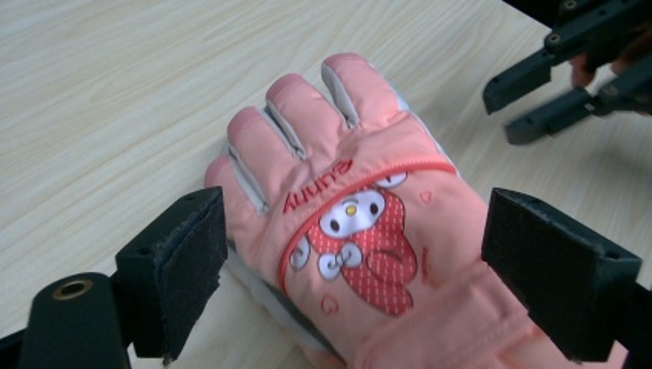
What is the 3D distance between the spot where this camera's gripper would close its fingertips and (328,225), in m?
0.04

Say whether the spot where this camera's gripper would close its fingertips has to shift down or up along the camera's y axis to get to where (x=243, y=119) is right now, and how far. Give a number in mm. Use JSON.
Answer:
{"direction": "up", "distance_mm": 44}

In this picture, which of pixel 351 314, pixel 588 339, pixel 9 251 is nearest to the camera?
pixel 588 339

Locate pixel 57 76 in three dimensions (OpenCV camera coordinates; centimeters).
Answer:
(-19.2, -7.8, 23.7)

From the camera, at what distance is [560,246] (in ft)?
0.23

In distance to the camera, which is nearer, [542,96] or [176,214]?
[176,214]

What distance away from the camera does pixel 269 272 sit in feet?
0.51

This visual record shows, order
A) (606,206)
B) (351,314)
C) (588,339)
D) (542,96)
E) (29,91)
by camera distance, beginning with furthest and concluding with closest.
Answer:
1. (542,96)
2. (606,206)
3. (29,91)
4. (351,314)
5. (588,339)

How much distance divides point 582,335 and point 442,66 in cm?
29.5

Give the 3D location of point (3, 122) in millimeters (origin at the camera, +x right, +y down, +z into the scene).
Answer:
(-206, -40, 212)

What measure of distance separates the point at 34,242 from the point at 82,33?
17.4cm

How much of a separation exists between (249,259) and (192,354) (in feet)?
0.19

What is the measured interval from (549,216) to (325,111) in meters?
0.12

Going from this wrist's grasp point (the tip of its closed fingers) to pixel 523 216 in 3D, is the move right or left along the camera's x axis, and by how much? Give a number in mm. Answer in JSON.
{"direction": "right", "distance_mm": 38}

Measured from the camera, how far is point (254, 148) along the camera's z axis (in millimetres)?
176

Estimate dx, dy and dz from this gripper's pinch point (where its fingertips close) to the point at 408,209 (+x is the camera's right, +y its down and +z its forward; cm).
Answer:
(2.6, 0.4, 3.2)

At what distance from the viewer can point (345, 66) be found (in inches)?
7.16

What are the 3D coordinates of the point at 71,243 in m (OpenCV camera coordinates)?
(-0.141, 0.033, 0.183)

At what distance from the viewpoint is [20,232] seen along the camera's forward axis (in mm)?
181

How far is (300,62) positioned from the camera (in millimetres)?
286

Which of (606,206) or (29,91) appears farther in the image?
(606,206)

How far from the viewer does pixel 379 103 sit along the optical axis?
6.69 inches

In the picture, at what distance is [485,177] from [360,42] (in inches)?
6.58

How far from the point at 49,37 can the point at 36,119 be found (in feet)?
0.26

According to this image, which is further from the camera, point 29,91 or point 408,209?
point 29,91

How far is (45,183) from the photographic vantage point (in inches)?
7.73

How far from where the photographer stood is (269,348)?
0.17 m
